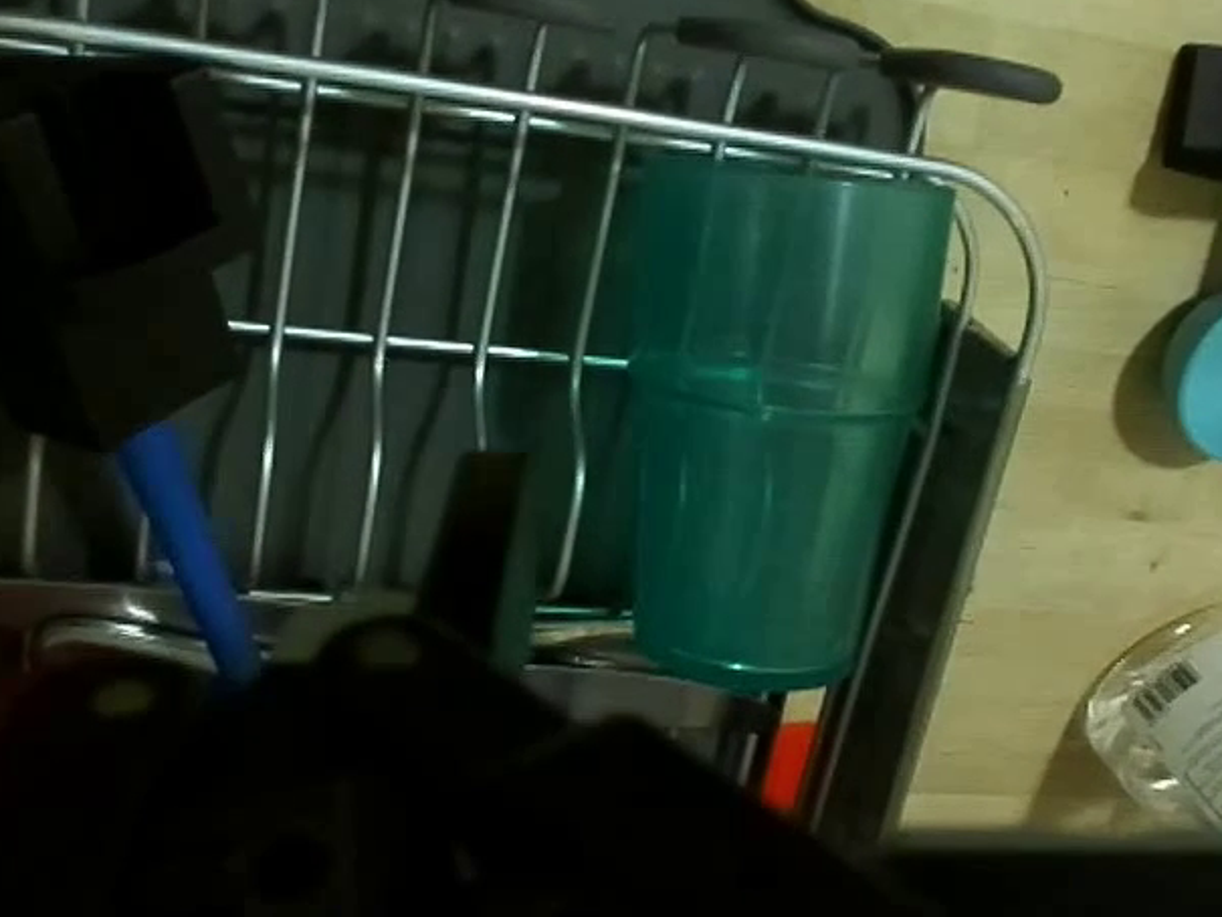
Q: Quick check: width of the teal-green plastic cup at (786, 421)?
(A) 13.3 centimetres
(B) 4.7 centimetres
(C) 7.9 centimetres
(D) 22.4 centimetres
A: C
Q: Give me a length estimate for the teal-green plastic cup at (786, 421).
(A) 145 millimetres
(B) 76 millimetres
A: A
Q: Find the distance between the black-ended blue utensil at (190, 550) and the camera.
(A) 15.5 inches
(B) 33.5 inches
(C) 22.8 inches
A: A
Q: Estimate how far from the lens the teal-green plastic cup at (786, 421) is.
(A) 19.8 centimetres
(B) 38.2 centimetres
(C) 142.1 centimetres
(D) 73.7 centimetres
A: B
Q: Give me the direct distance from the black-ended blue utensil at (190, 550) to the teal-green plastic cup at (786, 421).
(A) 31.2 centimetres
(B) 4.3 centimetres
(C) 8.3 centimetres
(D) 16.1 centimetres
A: D
